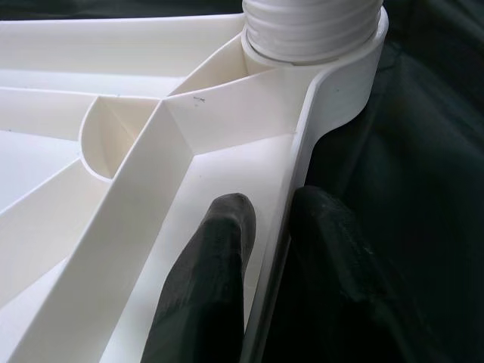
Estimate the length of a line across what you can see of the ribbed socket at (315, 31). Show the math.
True size ≈ 4.5 cm
Edges: (246, 31), (373, 31)
Apparent size = 373 − 246 = 127 px
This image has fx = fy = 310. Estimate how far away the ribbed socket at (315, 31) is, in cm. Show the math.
Distance from the camera = focal length × true size ÷ apparent size = 310 × 4.5 ÷ 127 = 11.0 cm
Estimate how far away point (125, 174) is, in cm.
11.4
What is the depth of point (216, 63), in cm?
14.2
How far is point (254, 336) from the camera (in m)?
0.072
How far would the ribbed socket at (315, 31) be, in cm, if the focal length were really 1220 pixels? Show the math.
Distance from the camera = focal length × true size ÷ apparent size = 1220 × 4.5 ÷ 127 = 43.2 cm
